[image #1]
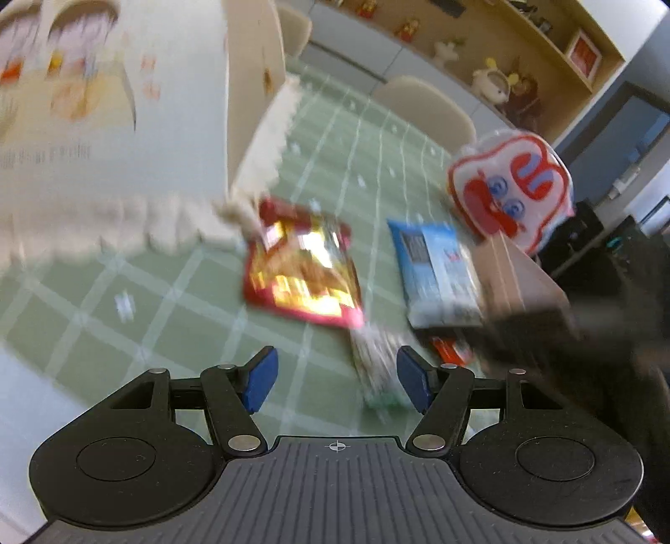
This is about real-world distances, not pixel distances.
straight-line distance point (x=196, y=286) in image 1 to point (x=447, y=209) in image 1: 44.4 centimeters
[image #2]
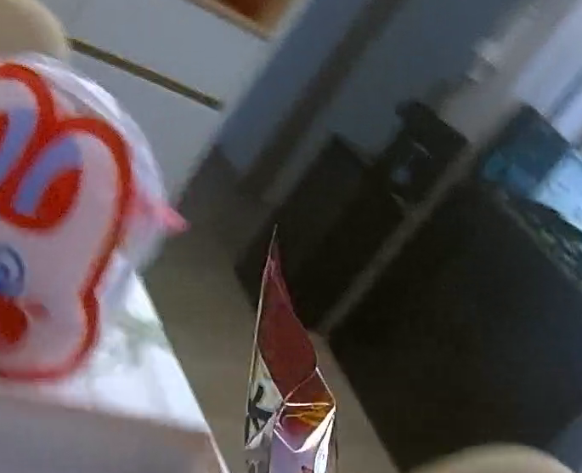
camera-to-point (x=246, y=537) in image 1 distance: 3.5 centimeters
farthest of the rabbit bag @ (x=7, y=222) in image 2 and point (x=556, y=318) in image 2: point (x=556, y=318) in image 2
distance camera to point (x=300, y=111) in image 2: 324.6 centimeters
